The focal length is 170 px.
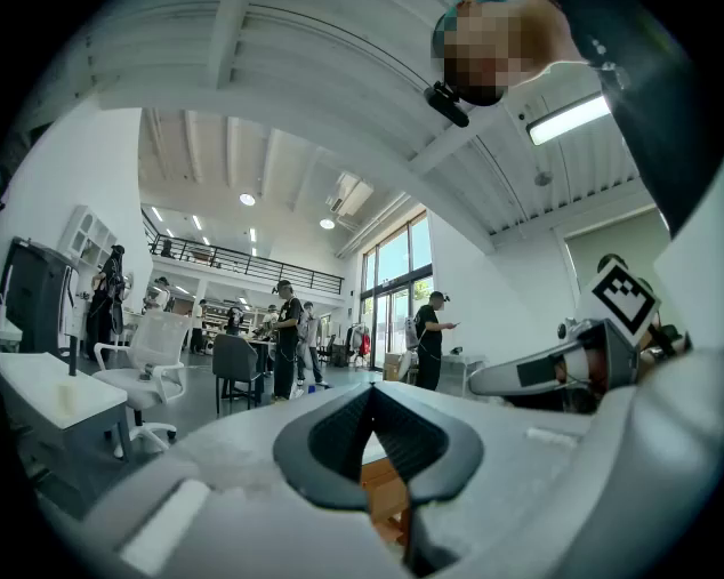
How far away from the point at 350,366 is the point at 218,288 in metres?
5.421

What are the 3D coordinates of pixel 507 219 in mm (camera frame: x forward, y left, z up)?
(1860, -2010, 985)

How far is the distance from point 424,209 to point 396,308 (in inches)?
105.20

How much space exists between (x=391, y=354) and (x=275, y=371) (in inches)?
82.92

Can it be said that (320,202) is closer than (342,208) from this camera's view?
No

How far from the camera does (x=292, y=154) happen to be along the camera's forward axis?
416.1 cm

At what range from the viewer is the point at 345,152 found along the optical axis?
3.880 ft

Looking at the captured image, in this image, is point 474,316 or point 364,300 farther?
point 364,300

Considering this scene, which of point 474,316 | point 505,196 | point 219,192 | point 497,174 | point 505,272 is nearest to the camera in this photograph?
point 497,174

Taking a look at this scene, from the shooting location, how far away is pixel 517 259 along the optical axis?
74.38 inches

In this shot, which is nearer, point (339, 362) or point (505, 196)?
point (505, 196)

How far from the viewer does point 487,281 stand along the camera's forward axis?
227.4 centimetres

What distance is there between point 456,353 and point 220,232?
8.059 m

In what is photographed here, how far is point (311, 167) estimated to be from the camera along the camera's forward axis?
14.423 feet

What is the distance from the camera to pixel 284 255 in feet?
20.270

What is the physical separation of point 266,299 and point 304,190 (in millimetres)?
4154

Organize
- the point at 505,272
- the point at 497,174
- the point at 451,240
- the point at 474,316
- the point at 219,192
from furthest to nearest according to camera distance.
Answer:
the point at 219,192 > the point at 451,240 > the point at 474,316 > the point at 505,272 > the point at 497,174

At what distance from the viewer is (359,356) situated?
458.8cm

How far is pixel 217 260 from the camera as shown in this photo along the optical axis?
5.001 meters

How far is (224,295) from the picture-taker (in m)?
5.652

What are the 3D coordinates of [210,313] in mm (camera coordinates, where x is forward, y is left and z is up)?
(5211, 5667, -860)

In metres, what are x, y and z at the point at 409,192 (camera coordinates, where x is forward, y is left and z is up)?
(1.539, -0.463, 0.964)

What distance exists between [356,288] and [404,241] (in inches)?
90.27
